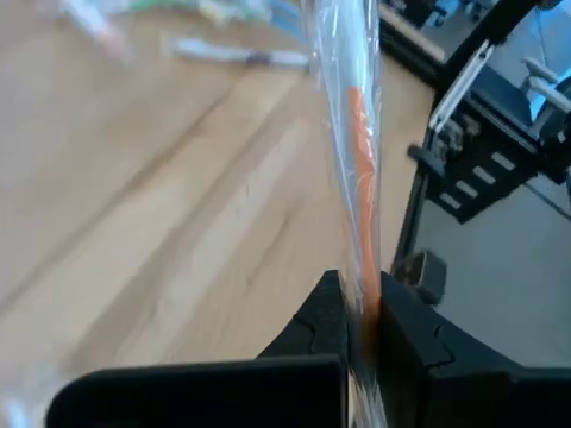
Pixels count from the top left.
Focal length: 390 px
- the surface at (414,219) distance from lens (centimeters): 42.3
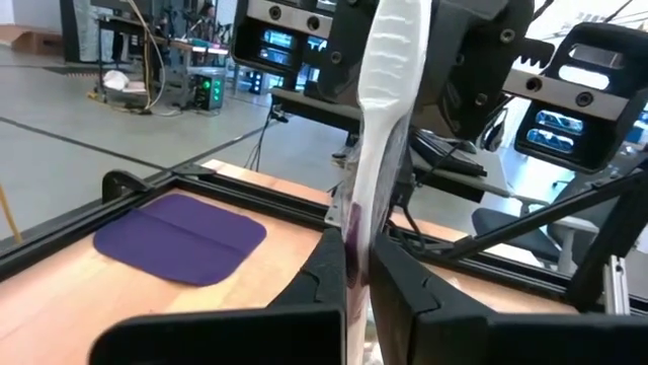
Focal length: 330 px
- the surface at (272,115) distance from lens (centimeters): 115.2
